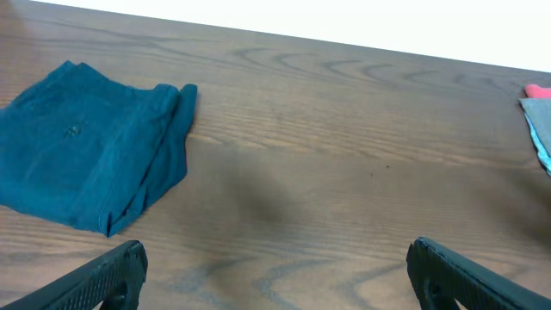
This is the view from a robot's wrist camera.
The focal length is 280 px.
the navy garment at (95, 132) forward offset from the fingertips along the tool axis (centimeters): 32
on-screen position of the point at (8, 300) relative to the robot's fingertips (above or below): below
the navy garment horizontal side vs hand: left
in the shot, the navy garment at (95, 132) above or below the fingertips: above
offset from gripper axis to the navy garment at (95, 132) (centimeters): left by 27 and down by 8
